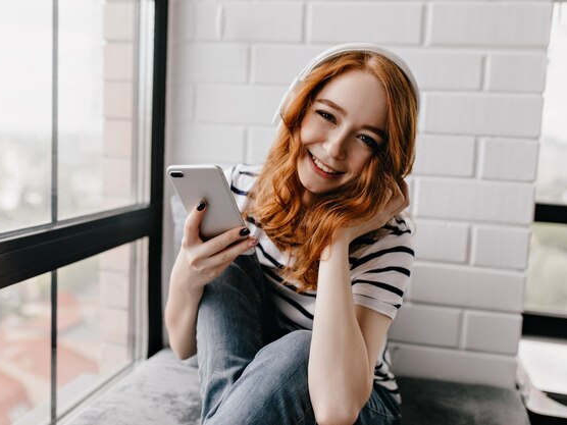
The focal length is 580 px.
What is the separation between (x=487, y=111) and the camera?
1.42 metres

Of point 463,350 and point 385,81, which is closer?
point 385,81

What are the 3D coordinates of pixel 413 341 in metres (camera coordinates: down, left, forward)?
(0.34, -0.34, 1.53)

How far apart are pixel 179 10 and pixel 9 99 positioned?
0.66 meters

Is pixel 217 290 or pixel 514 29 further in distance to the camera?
pixel 514 29

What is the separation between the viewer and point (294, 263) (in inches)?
45.1

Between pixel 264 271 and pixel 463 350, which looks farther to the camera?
pixel 463 350

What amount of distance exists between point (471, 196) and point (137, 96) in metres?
0.90

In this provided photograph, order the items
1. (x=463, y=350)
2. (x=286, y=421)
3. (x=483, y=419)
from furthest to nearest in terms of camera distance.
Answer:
(x=463, y=350)
(x=483, y=419)
(x=286, y=421)

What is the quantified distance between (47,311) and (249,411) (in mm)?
542

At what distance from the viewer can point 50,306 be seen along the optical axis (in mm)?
1184

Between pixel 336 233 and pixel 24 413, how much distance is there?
71cm

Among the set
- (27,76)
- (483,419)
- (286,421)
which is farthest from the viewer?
(483,419)

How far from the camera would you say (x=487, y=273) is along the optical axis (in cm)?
146

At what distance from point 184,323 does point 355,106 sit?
0.52 metres

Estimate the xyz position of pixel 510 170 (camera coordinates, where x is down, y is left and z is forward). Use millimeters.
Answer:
(-102, -554, 1421)

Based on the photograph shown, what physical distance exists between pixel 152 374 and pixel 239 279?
15.6 inches

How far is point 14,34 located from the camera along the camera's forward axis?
1020 millimetres

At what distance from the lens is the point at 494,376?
1493 millimetres

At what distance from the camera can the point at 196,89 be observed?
1.57 meters

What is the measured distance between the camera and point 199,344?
1057 millimetres

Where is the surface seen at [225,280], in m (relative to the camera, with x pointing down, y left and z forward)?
(0.13, 0.11, 1.11)

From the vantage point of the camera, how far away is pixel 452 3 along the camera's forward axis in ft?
4.59
